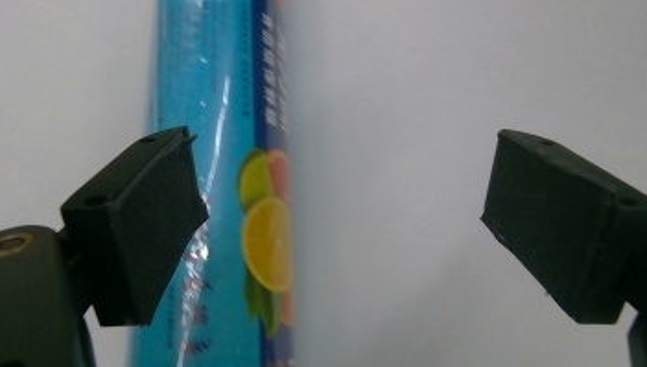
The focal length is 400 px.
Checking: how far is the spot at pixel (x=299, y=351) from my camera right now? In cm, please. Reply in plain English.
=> That's 17.3 cm.
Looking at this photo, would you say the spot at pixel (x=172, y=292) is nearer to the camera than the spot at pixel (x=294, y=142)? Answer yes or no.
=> yes
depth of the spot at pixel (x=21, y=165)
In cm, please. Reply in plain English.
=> Around 19.0 cm.
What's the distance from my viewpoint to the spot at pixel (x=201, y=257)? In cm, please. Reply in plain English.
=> The depth is 12.9 cm.
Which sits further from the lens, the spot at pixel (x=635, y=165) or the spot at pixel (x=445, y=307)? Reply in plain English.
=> The spot at pixel (x=635, y=165) is further away.
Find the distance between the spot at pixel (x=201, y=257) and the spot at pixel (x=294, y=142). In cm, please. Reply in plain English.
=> Around 9.2 cm, point to point.
